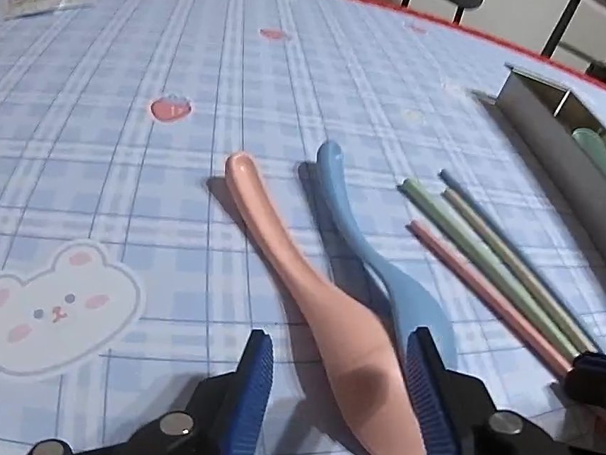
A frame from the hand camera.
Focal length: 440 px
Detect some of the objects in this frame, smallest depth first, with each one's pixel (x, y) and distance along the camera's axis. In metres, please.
blue spoon: [414, 307]; 0.156 m
chopstick: [525, 331]; 0.191 m
chopstick: [479, 255]; 0.218 m
chopstick: [483, 222]; 0.242 m

